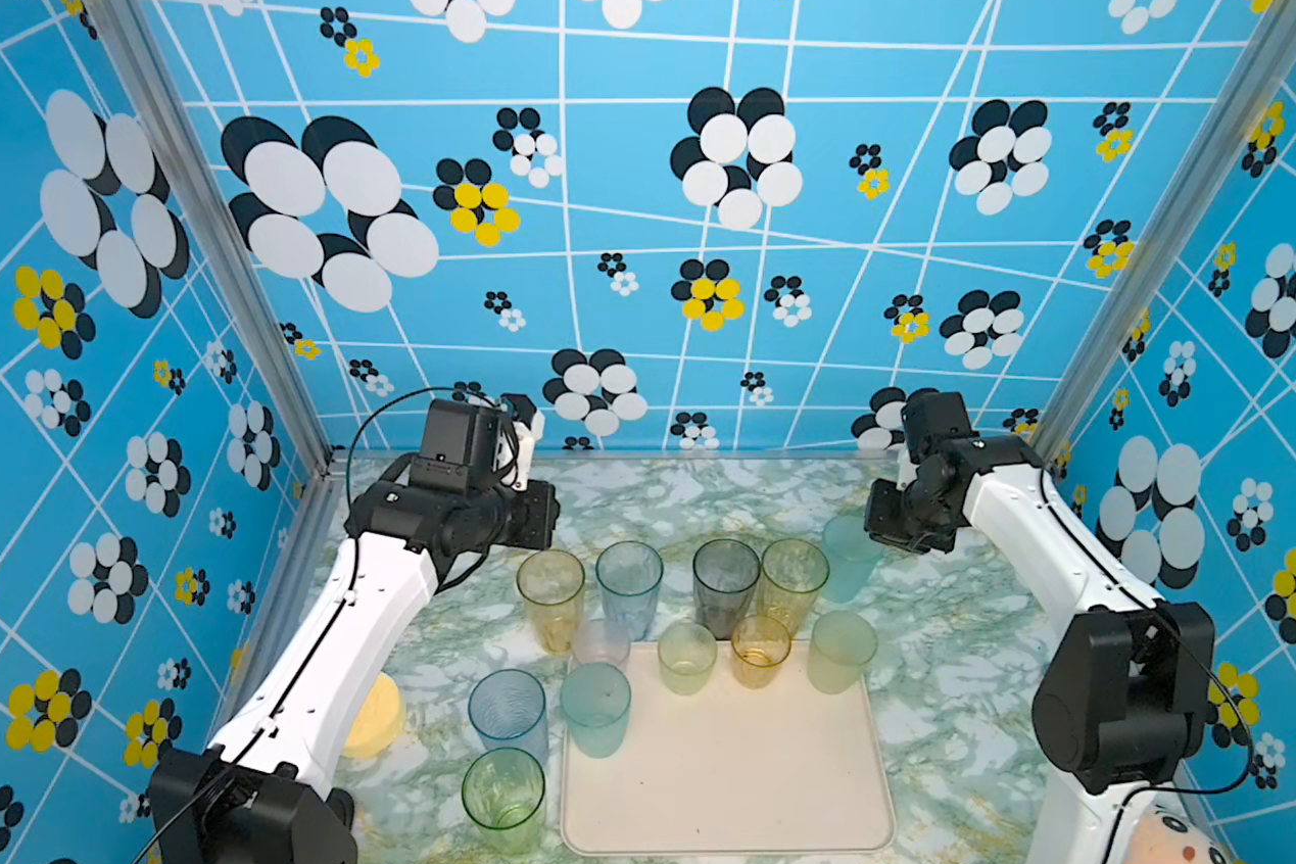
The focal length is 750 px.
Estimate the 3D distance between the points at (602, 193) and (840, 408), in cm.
51.6
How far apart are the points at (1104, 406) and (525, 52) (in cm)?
92.6
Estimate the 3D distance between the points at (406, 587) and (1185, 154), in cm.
101.2
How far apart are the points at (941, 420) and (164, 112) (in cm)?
90.0
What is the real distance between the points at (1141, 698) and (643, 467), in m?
0.79
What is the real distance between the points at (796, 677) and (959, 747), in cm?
21.0
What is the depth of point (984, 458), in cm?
67.7
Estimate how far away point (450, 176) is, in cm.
91.8
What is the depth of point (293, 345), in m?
1.11
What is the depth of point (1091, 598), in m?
0.54
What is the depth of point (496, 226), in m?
0.98
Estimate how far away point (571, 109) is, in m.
0.87
